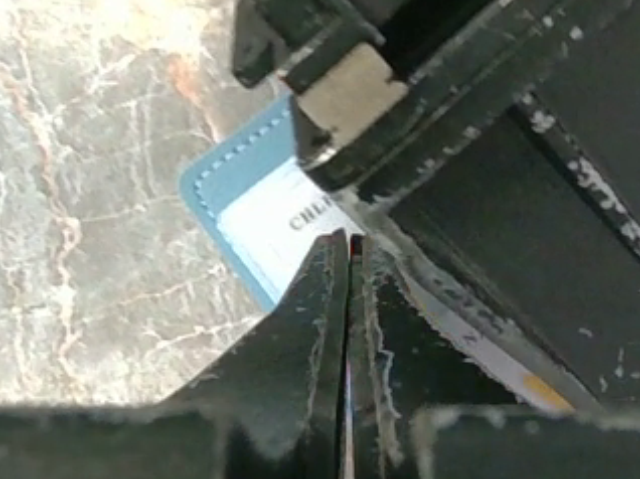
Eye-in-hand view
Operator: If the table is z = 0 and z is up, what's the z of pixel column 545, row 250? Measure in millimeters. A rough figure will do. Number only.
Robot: 60
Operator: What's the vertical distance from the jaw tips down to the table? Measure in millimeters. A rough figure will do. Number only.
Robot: 30
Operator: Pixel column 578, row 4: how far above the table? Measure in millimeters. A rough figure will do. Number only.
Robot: 90
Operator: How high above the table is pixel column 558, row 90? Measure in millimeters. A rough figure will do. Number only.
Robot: 71
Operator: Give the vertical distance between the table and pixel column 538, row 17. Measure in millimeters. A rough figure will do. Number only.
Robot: 90
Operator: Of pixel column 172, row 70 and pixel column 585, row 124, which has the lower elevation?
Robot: pixel column 172, row 70
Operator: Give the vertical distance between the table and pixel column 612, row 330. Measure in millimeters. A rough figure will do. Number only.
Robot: 49
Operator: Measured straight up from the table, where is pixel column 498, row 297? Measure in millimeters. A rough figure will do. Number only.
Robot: 60
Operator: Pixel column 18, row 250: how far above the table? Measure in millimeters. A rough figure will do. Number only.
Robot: 0
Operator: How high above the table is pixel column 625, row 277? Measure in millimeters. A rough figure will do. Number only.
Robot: 53
